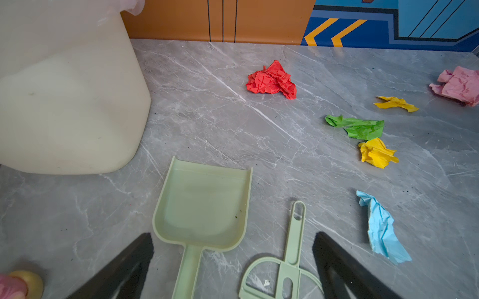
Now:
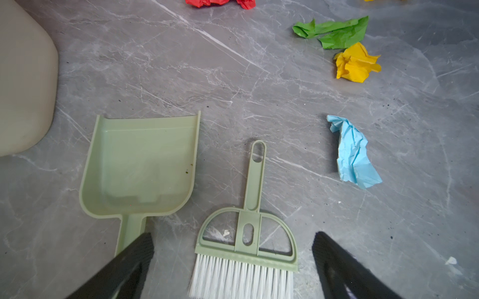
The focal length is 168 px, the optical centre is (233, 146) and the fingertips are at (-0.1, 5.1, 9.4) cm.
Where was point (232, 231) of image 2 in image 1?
[272, 282]
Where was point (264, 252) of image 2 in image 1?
out of view
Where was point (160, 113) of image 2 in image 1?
[219, 163]
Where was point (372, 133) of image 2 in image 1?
[396, 213]
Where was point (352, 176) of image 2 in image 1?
[383, 250]
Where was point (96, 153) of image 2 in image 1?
[167, 185]
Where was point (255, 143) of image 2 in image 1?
[296, 203]
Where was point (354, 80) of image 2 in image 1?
[376, 165]
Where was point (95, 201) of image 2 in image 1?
[161, 227]
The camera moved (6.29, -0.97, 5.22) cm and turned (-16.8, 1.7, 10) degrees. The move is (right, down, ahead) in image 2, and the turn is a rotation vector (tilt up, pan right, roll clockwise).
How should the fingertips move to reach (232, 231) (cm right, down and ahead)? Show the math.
Same point in image 1: (272, 282)
Lens distortion: small
Corrected for the turn = (272, 282) rotated by (16.8, -1.7, -10) degrees = (277, 208)
Disparity in x = 277 − 232 = 45 px
Pixels from centre = 277 − 233 = 44 px
Depth = (focal length × move right − pixels from centre × move ahead) ÷ disparity = (168 × 6.29 − 44 × 5.22) ÷ 45 = (1056.72 − 229.68) ÷ 45 = 827.04 ÷ 45 = 18.4 cm
Right of the camera ≈ -0.1 cm
Down from the camera ≈ 8.7 cm
Offset = (right, down, depth) − fingertips = (-0.1, 8.7, 18.4) − (-0.1, 5.1, 9.4) = (0.0, 3.6, 9.0) cm
Between the fingers? no
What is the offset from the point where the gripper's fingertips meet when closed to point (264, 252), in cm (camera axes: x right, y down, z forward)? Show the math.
Same point in image 1: out of view, so can't triangulate
Depth ≈ 18.4 cm
Right of the camera ≈ 3.5 cm
Down from the camera ≈ 10.9 cm
Offset = (right, down, depth) − fingertips = (3.5, 10.9, 18.4) − (-0.1, 5.1, 9.4) = (3.6, 5.8, 9.0) cm
Between the fingers? no
